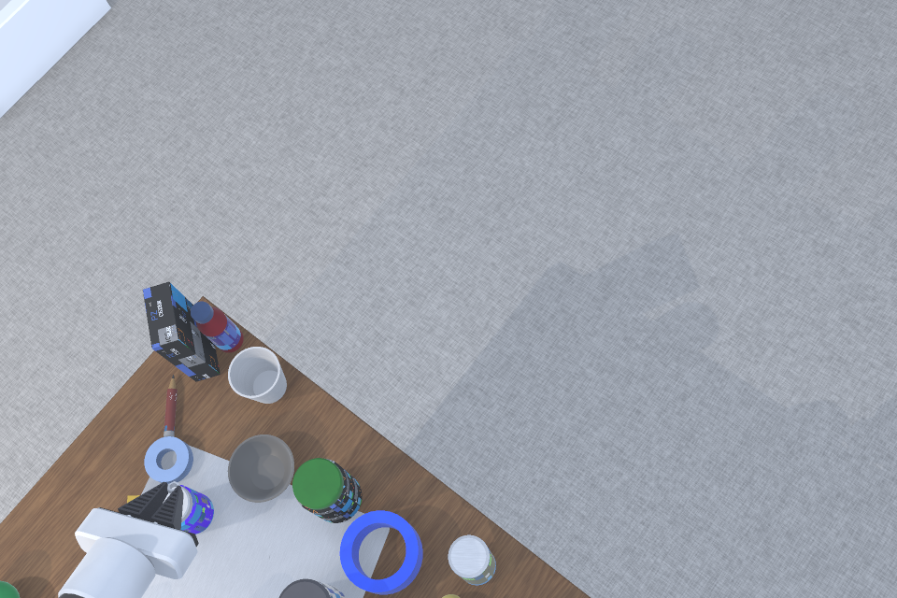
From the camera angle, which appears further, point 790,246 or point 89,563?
point 790,246

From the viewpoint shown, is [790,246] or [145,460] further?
[790,246]

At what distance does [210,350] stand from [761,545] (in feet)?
3.833

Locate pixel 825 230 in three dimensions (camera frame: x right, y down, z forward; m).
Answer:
(0.853, -0.155, 2.094)

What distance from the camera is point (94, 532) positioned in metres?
0.999

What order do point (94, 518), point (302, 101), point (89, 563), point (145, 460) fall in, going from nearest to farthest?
point (89, 563)
point (94, 518)
point (145, 460)
point (302, 101)

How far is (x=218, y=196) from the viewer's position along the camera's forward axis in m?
2.304

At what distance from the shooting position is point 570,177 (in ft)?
7.262

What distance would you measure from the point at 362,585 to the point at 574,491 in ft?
2.595

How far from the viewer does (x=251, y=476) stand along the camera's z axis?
4.505 ft

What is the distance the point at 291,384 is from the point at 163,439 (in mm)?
207

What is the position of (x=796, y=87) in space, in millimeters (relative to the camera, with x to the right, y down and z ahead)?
(840, -511, 2233)

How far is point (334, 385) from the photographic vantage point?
2.092 m

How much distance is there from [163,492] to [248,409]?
362 millimetres

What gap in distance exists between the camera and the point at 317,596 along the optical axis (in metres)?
1.197

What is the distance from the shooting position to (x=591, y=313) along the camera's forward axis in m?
2.085

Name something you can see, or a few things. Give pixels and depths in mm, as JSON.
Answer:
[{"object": "marker", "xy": [170, 409], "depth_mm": 1414}]

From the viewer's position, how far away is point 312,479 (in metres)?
1.234
